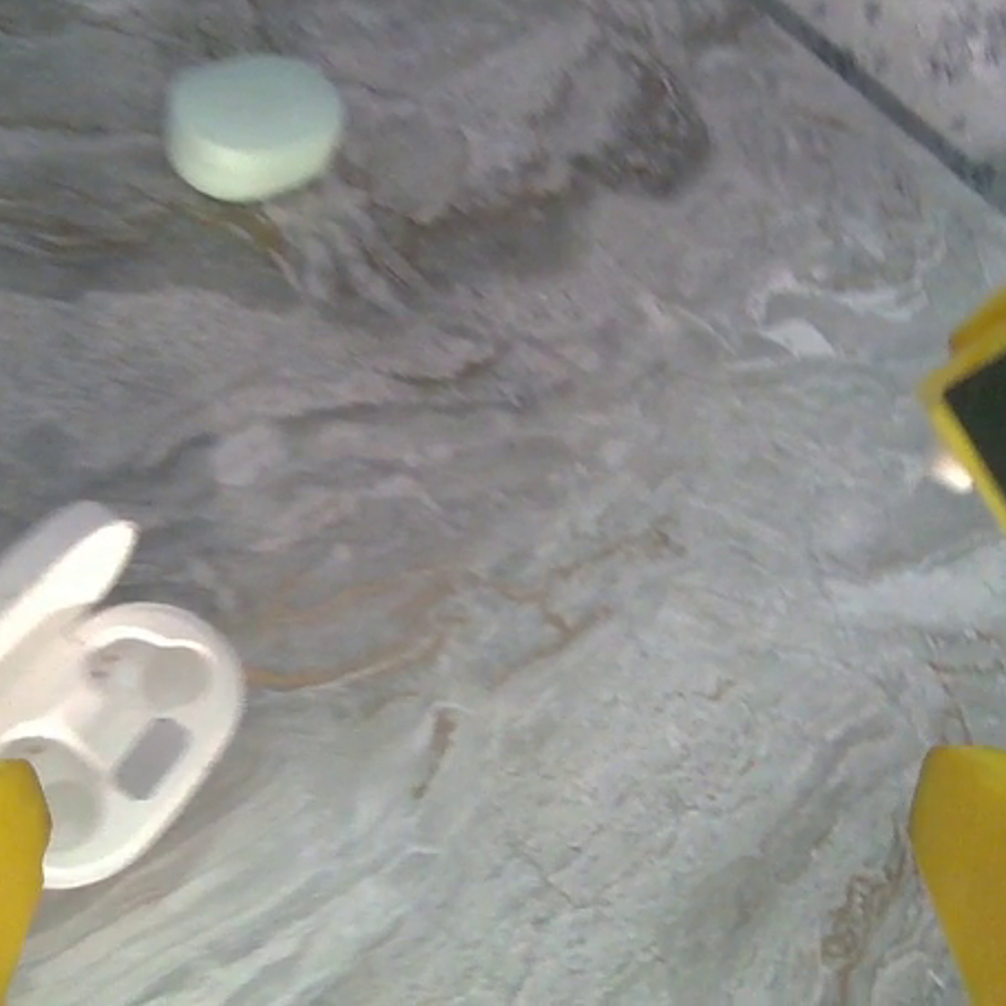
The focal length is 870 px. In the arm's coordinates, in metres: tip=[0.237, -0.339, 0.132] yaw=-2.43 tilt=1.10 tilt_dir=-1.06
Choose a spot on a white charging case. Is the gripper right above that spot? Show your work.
White charging case: at (120, 697)
Where the gripper would land: (276, 937)
Offset right in the image ≈ -0.040 m
Offset up in the image ≈ 0.039 m
Image right, in the arm's axes = (cos(yaw), sin(yaw)) = (cos(-2.43), sin(-2.43)) = (-0.757, -0.653)
Image up, in the arm's axes = (-sin(yaw), cos(yaw)) = (0.653, -0.757)
Move = offset right * image right + offset up * image up = -0.040 * (-0.757, -0.653) + 0.039 * (0.653, -0.757) = (0.056, -0.003) m
Goal = tip + move = (0.237, -0.339) + (0.056, -0.003) = (0.293, -0.342) m
Length of the move = sqrt(0.056^2 + (-0.003)^2) = 0.056 m
Lined up (within 0.02 m)? 0.056 >= 0.02, so no
